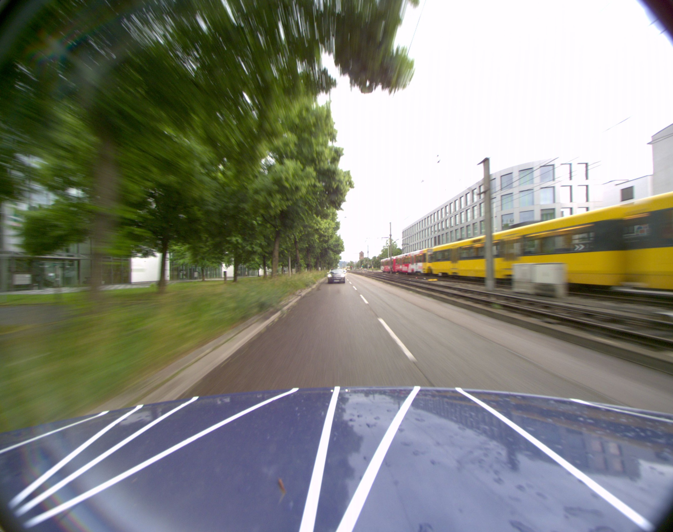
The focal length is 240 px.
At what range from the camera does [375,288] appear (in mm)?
17106

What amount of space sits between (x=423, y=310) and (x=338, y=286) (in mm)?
11342

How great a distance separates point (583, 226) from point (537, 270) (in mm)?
2402

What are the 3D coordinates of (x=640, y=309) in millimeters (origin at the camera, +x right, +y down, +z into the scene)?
(9908, 1326, 7727)

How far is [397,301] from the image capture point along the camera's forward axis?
35.1 ft

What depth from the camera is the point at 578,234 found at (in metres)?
12.5

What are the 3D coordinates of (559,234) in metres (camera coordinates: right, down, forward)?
(12.32, -1.89, 13.14)

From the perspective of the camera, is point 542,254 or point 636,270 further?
point 542,254

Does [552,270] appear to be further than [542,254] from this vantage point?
No

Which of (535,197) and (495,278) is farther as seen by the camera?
(535,197)

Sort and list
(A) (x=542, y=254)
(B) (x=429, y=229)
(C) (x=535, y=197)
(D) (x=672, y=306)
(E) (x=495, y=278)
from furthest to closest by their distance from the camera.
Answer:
(B) (x=429, y=229) > (C) (x=535, y=197) > (E) (x=495, y=278) > (A) (x=542, y=254) > (D) (x=672, y=306)

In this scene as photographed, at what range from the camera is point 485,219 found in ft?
42.8

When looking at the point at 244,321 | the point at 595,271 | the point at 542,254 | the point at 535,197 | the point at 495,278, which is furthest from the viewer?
the point at 535,197

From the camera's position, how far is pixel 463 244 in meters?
19.7

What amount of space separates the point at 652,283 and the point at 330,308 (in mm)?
10812

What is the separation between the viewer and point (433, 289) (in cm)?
1527

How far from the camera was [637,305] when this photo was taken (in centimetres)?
796

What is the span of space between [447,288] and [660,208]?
27.4ft

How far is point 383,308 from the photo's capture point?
9.10 m

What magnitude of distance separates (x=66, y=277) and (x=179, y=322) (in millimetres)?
35828

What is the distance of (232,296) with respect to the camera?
689 cm

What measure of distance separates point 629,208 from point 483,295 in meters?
5.40

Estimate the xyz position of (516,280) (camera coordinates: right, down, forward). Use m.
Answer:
(8.59, 0.59, 11.37)
